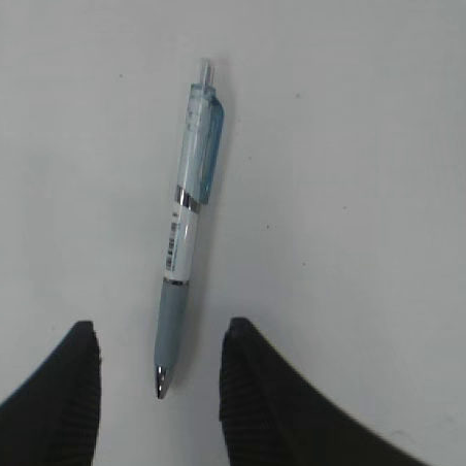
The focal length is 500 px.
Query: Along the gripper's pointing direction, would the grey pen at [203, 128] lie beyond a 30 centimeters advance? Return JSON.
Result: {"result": false}
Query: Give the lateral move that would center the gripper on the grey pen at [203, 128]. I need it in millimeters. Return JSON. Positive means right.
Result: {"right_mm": 21}
